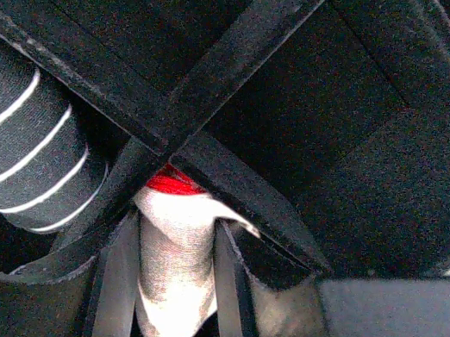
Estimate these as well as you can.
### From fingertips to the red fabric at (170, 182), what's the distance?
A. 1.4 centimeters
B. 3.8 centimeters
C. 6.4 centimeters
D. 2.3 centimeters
B

